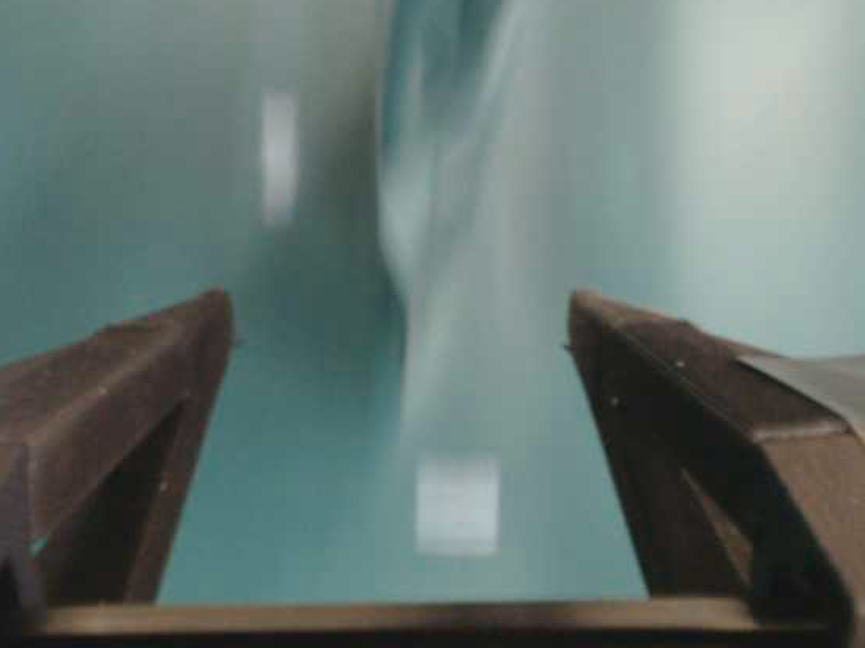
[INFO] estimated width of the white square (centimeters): 1.9
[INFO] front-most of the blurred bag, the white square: white square
